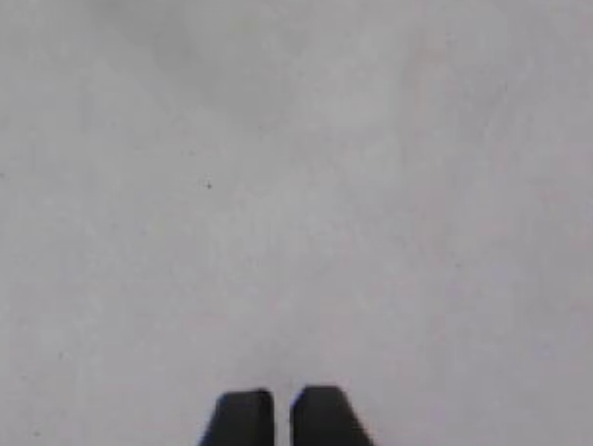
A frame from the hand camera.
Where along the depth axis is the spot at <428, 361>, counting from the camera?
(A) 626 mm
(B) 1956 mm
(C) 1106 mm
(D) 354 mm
D
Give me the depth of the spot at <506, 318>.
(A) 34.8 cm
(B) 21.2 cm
A
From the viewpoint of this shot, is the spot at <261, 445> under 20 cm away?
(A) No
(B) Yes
B
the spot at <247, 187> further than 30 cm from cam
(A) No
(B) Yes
B
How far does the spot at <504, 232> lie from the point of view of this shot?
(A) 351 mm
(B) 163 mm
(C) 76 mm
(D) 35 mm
A
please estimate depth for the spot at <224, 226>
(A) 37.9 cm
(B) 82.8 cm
A
